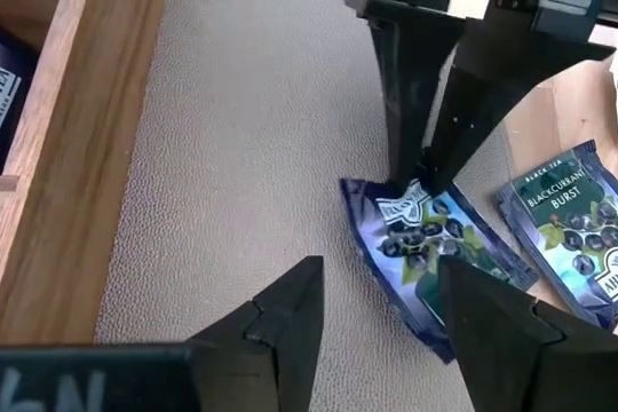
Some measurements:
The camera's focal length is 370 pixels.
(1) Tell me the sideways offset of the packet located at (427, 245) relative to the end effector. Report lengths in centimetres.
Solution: 2.2cm right
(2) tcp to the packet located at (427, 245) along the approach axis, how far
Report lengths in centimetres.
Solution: roughly 4.5cm
